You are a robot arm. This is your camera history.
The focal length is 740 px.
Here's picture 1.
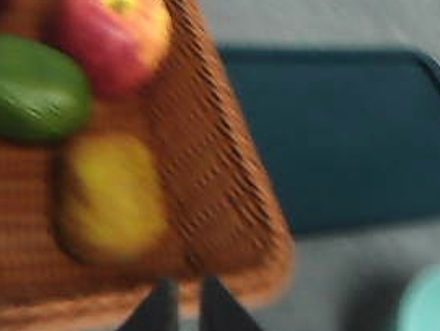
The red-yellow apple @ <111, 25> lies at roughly 41.3 centimetres from the camera.
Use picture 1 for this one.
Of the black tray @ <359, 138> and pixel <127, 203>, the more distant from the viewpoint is the black tray @ <359, 138>.
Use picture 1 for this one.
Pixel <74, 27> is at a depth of 41.5 centimetres.
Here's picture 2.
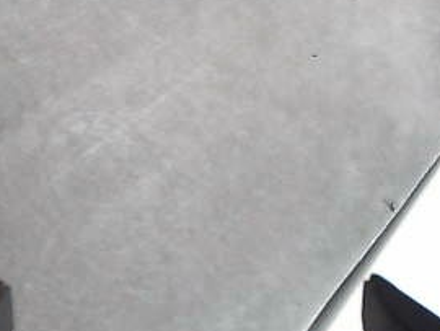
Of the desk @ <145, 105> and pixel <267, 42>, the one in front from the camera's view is the desk @ <145, 105>.
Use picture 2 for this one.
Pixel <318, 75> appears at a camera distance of 47.4 centimetres.
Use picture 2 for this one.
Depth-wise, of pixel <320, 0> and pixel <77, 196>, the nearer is pixel <77, 196>.
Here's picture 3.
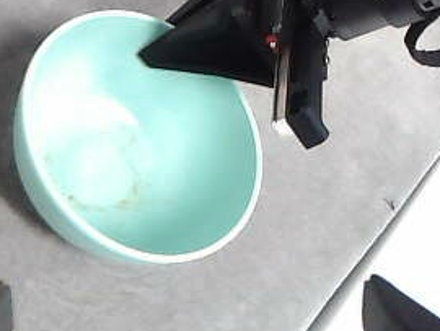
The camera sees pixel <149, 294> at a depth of 35.9 centimetres.
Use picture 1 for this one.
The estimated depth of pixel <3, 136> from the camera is 40.1 centimetres.
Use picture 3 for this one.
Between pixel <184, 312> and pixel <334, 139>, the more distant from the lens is pixel <334, 139>.
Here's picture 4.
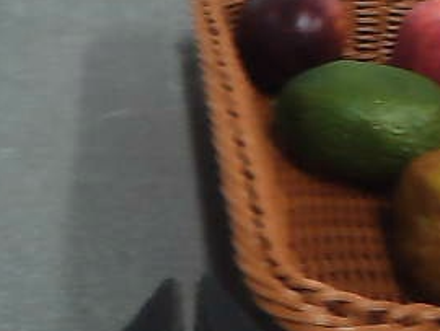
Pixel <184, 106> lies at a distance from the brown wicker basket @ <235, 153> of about 15.1 centimetres.
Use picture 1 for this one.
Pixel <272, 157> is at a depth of 49.8 centimetres.
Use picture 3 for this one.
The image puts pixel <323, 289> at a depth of 41.4 centimetres.
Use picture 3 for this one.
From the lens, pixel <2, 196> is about 33.8 centimetres away.
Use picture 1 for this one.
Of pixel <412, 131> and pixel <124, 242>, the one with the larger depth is pixel <412, 131>.
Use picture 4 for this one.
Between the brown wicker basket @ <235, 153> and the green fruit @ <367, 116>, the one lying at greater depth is the green fruit.
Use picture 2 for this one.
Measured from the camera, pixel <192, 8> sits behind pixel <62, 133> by 7.5 centimetres.
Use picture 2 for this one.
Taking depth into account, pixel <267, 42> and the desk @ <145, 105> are 10.6 centimetres apart.
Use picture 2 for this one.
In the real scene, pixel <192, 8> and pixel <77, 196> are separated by 14.7 centimetres, point to point.
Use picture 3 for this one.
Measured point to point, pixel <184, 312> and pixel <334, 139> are 15.6 centimetres apart.
